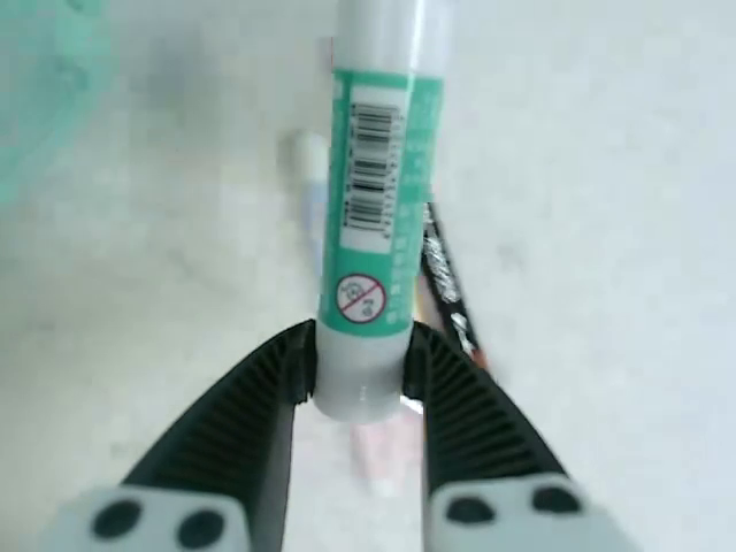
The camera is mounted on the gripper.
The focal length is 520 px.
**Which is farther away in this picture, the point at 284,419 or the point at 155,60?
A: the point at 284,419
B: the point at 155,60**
B

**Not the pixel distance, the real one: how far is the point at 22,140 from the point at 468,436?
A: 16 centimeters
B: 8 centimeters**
A

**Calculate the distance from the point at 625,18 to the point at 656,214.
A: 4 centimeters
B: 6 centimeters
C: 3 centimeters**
B

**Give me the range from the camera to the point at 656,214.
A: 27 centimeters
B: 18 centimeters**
B

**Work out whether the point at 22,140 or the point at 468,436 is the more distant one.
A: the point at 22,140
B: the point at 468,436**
A

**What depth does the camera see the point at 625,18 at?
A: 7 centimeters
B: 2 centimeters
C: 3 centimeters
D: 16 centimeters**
D

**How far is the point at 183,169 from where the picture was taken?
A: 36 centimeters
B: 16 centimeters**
B

